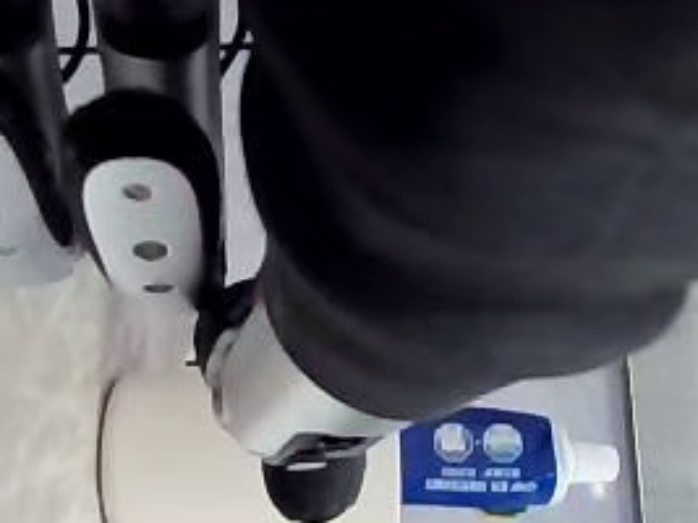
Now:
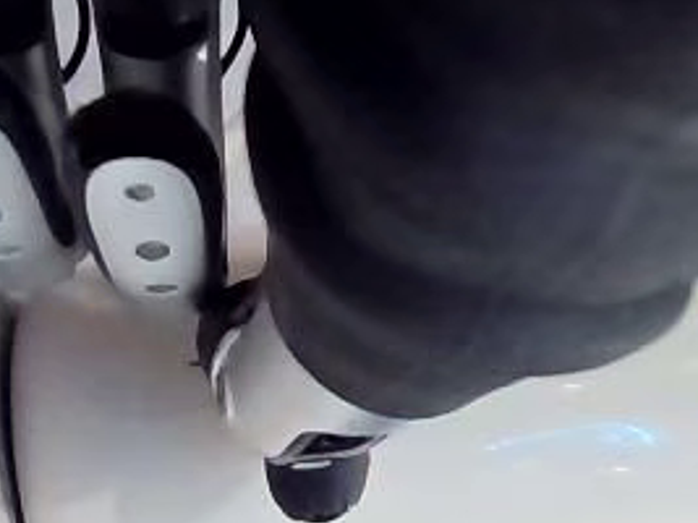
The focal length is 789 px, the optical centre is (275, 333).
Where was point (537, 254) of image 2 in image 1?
on the gripper
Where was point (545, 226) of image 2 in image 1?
on the gripper
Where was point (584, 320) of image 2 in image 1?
on the gripper
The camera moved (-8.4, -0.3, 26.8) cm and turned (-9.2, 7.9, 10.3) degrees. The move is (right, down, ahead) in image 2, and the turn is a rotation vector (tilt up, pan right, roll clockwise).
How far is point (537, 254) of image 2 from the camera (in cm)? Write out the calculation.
In image 1: it moves with the camera, so can't triangulate
Depth ≈ 6.0 cm
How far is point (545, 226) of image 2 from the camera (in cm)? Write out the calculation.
In image 1: it moves with the camera, so can't triangulate
Depth ≈ 5.8 cm
